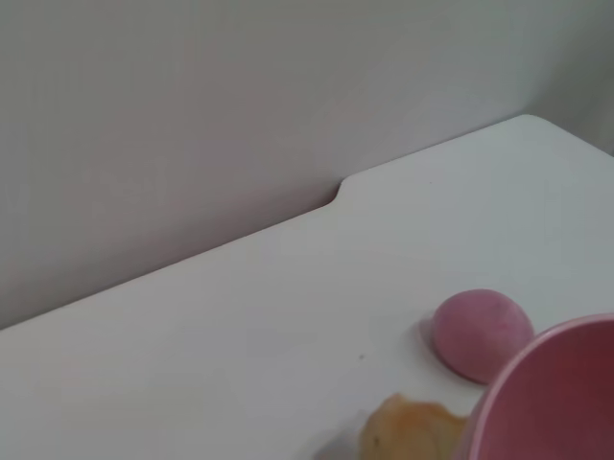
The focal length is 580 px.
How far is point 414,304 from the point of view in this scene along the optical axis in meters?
0.438

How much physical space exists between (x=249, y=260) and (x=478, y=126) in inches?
15.80

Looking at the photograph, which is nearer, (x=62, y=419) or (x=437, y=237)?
(x=62, y=419)

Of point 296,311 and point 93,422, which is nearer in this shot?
point 93,422

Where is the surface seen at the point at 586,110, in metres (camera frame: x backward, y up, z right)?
(-0.981, 0.203, 0.475)

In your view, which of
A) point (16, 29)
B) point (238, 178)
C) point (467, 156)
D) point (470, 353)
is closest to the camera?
point (16, 29)

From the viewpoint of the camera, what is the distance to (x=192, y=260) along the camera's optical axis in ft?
1.400

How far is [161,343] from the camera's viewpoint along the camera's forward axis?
1.186ft

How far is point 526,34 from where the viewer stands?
25.74 inches

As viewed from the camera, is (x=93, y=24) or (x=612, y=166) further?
(x=612, y=166)

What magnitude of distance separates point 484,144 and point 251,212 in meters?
0.335

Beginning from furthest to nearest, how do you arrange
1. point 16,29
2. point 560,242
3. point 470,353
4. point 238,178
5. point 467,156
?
point 467,156 → point 560,242 → point 238,178 → point 470,353 → point 16,29

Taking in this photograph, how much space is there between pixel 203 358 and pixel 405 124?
1.098ft

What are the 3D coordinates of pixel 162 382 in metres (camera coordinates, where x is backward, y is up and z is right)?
(-0.340, -0.087, -0.080)

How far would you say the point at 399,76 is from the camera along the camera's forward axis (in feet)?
1.725

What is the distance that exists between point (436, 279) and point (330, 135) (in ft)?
0.499

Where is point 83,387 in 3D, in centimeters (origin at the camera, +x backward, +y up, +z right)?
(-32.7, -8.6, -12.0)

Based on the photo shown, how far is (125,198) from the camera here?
38.5 centimetres

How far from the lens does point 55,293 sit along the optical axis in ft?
1.286

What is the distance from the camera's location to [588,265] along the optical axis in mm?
529

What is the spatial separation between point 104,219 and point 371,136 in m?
0.273

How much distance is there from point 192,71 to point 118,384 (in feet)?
0.627

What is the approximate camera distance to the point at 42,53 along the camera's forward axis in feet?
0.954
